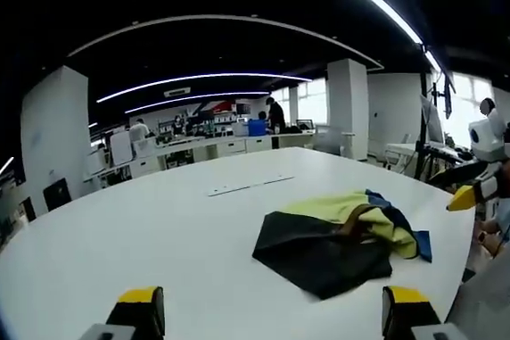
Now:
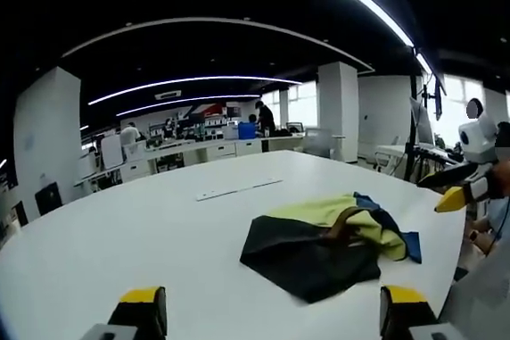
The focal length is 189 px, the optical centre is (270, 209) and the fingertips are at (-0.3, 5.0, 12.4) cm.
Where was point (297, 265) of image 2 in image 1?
[309, 261]
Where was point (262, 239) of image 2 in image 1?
[275, 235]
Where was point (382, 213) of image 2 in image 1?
[394, 211]
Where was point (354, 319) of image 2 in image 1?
[364, 316]
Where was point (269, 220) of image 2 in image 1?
[282, 216]
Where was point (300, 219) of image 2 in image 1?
[313, 216]
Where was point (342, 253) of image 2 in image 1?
[354, 250]
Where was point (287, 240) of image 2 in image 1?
[300, 236]
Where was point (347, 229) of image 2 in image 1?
[359, 226]
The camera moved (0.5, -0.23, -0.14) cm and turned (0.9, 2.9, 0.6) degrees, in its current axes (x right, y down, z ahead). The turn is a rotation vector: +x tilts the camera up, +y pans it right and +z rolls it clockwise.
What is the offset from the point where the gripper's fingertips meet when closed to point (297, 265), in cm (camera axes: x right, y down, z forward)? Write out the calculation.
In image 1: (309, 261)
Lens distortion: small
With the camera's turn undone = (309, 261) rotated by (-0.9, -2.9, -0.6) degrees = (300, 263)
Shift in x = 300 - 297 = 3 px, too small to triangulate
Estimated depth ≈ 24.9 cm
Right of the camera ≈ 3.7 cm
Down from the camera ≈ 7.7 cm
From the fingertips = (right, down, depth) - fingertips = (3.7, 7.7, 24.9) - (-0.3, 5.0, 12.4) = (4.0, 2.7, 12.5) cm
Between the fingers? no
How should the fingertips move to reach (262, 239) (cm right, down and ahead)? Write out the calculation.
In image 1: (275, 235)
Lens distortion: small
With the camera's turn undone = (275, 235) rotated by (-0.9, -2.9, -0.6) degrees = (266, 238)
Shift in x = 266 - 262 = 4 px, too small to triangulate
Estimated depth ≈ 28.5 cm
Right of the camera = (x - centre x) × depth / focal length = (262 - 270) × 28.5 / 189 = -1.2 cm
Down from the camera = (y - centre y) × depth / focal length = (239 - 209) × 28.5 / 189 = 4.5 cm
From the fingertips = (right, down, depth) - fingertips = (-1.2, 4.5, 28.5) - (-0.3, 5.0, 12.4) = (-0.9, -0.5, 16.1) cm
Between the fingers? no
